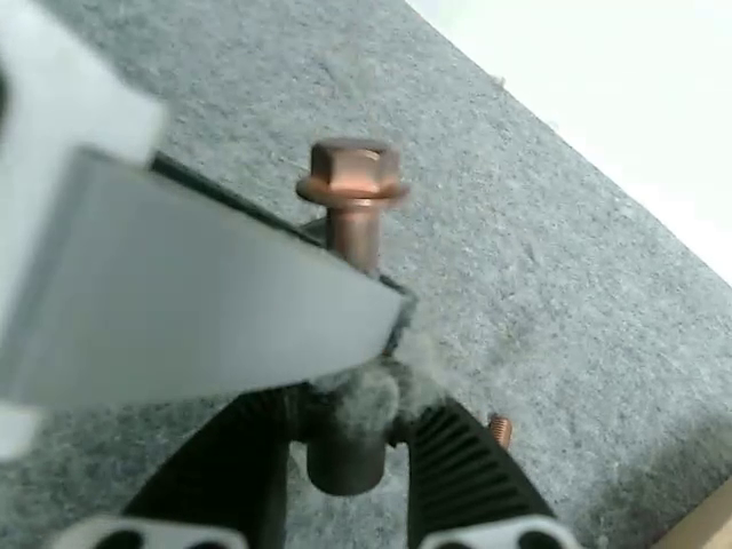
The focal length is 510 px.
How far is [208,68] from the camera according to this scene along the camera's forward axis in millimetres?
307

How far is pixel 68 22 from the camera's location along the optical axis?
280 mm

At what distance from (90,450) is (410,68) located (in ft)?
1.165

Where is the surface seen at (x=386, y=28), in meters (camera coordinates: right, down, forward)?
(0.005, -0.211, 0.443)

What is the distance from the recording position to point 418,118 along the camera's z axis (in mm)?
373

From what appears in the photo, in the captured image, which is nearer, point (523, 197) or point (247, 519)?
point (247, 519)

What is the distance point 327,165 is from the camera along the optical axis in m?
0.091

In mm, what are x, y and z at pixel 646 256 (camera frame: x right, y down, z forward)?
(198, -14, 385)

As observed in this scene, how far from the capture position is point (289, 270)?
0.068m

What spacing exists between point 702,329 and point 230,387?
379 mm

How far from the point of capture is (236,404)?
0.345 feet

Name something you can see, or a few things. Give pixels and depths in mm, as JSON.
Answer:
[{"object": "bolt", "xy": [351, 189], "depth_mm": 92}, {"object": "dark sleeve", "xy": [343, 453], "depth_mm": 112}]

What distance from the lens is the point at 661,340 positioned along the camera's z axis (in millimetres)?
329

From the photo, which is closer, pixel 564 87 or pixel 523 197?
pixel 523 197

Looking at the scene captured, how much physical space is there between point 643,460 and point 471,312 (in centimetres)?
11.1

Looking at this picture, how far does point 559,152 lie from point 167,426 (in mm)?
372

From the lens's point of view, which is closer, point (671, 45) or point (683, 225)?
point (671, 45)

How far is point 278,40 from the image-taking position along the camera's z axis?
35.9cm
